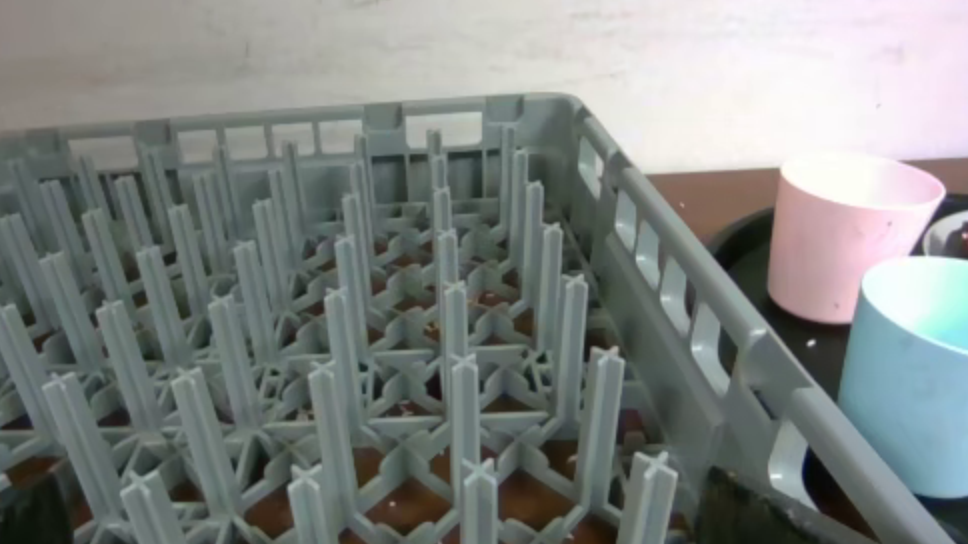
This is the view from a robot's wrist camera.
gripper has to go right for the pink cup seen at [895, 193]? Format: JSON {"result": true}
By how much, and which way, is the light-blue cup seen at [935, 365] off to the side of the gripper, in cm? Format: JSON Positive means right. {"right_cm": 20.7}
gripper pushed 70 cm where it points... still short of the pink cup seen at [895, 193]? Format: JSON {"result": false}
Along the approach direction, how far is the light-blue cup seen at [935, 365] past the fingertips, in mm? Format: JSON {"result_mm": 132}
